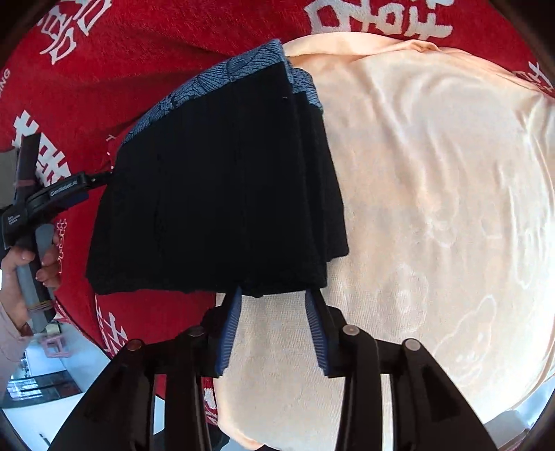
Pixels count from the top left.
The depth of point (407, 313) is 128 millimeters.
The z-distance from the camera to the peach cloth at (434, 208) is 129 millimeters.
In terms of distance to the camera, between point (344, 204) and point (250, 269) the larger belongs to point (344, 204).
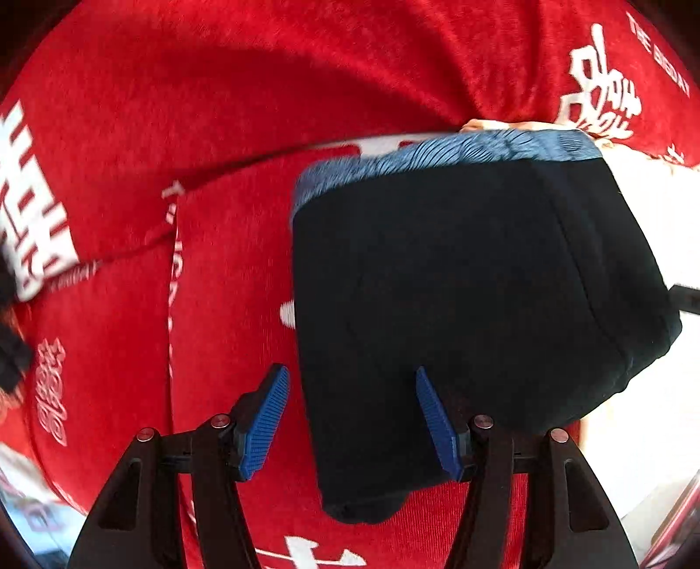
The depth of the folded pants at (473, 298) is 126 millimeters.
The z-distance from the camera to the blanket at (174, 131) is 203 millimeters.
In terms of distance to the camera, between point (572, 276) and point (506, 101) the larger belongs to point (506, 101).
